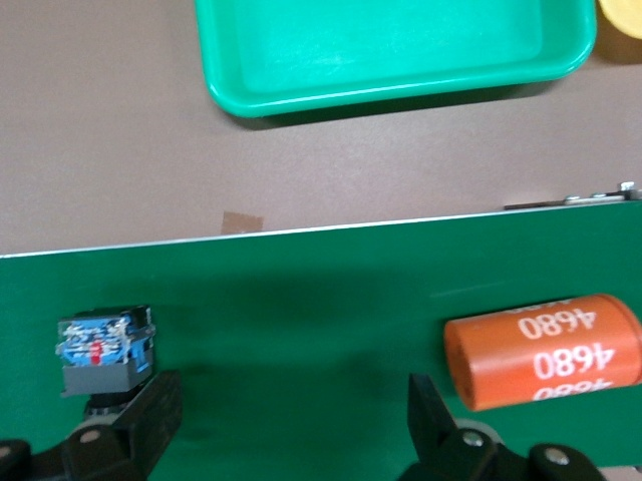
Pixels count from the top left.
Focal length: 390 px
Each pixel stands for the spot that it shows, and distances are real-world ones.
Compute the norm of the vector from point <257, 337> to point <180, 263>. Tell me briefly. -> ~5.9 centimetres
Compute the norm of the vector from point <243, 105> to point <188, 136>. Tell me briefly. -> ~5.4 centimetres
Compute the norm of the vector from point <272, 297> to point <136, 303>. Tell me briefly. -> ~7.5 centimetres
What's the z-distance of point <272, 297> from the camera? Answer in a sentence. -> I'd say 21.3 centimetres.
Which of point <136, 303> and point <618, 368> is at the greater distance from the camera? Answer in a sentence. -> Point <136, 303> is farther.
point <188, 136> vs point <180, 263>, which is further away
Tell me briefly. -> Point <188, 136>, by depth.
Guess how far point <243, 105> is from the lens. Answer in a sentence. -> Point <243, 105> sits about 24.9 centimetres away.
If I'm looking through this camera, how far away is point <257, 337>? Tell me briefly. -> Estimated at 21.4 centimetres.
